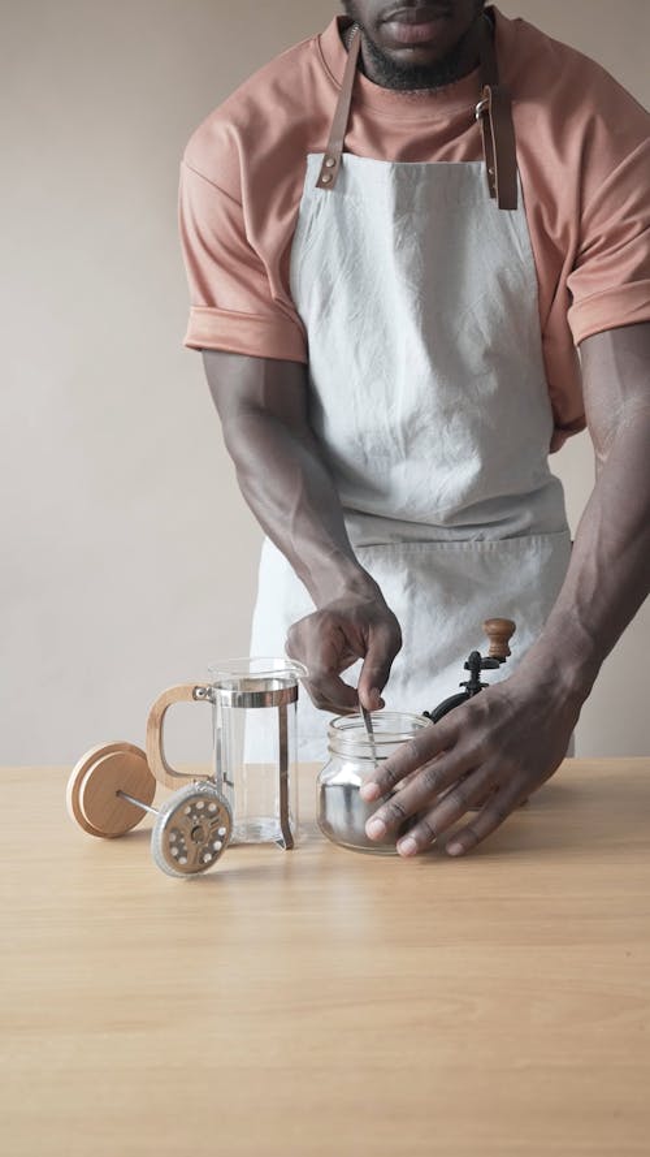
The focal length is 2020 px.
<question>What is the longest measurement of the t-shirt sleeve at [230, 277]? I need it in centimeters.</question>
<answer>roughly 24 centimetres</answer>
<question>How long is the glass jar at [356, 772] in actual size? I need it in centimeters.</question>
<answer>roughly 12 centimetres</answer>
<question>Does a 4 centimetres opening suffice to grasp the metal filter disc at [191, 830] across its width? Answer yes or no.</question>
<answer>no</answer>
<question>What's the spatial distance between the glass carafe at [243, 743] and the glass jar at [356, 772]? I need it in centimeters.</question>
<answer>roughly 12 centimetres</answer>
